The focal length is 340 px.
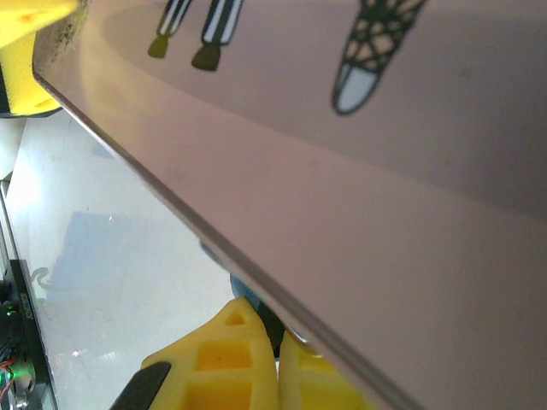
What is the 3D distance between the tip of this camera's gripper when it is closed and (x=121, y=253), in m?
0.184

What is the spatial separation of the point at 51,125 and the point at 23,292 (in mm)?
205

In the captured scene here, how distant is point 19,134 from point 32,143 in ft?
0.367

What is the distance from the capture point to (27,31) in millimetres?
93

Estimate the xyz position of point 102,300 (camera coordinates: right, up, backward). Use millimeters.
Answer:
(-128, -72, -252)

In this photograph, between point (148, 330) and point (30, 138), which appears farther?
point (30, 138)

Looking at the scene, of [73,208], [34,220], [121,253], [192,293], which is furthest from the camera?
[34,220]

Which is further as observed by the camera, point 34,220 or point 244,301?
point 34,220

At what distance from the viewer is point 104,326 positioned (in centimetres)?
24.6

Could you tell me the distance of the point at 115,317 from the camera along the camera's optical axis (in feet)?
0.770

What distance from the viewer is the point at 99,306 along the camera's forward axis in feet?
0.839

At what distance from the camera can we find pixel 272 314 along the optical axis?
0.086 metres

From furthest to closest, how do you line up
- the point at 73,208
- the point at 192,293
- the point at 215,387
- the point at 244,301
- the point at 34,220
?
the point at 34,220
the point at 73,208
the point at 192,293
the point at 244,301
the point at 215,387

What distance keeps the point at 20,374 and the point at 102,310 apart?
182mm

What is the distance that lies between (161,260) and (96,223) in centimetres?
11.2

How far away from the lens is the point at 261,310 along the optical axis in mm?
88

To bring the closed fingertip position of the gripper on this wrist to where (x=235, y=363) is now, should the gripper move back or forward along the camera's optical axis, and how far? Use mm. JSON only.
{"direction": "back", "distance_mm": 23}

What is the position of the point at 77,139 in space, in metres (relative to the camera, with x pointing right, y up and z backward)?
(-0.198, 0.067, -0.339)

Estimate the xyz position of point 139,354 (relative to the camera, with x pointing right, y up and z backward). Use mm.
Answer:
(-82, -93, -207)

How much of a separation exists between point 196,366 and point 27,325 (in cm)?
38.9

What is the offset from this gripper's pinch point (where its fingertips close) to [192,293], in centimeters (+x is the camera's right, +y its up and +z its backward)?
(-4.4, -1.3, -8.5)

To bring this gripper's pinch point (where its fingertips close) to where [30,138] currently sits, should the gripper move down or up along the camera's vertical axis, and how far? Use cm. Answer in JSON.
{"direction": "up", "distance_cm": 13.0}

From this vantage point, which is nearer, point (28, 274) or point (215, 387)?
point (215, 387)

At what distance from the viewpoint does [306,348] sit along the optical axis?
67 mm

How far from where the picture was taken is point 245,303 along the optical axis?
3.45 inches

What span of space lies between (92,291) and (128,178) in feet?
0.324

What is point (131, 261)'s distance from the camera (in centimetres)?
22.9
